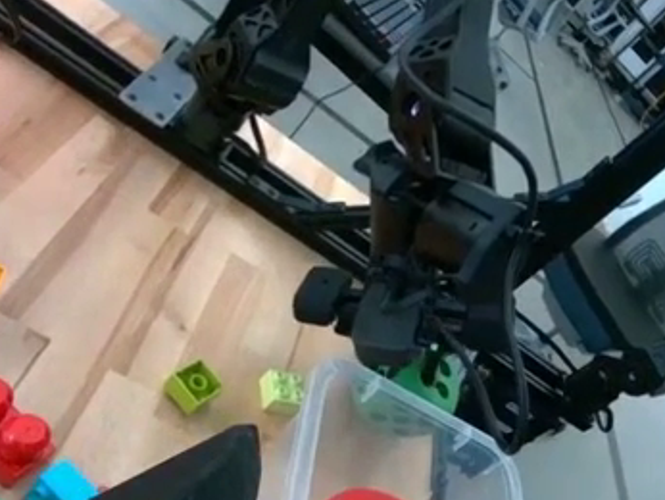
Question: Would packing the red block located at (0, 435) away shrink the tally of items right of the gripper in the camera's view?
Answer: no

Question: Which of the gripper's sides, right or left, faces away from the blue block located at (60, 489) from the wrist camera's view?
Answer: right

